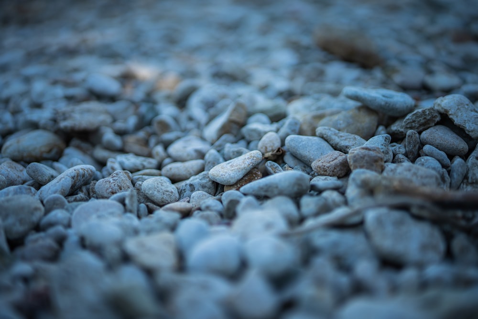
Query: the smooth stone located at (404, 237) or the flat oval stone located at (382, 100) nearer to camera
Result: The smooth stone
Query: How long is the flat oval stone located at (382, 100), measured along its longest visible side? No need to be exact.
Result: 0.07 metres
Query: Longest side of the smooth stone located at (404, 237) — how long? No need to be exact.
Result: 0.06 metres
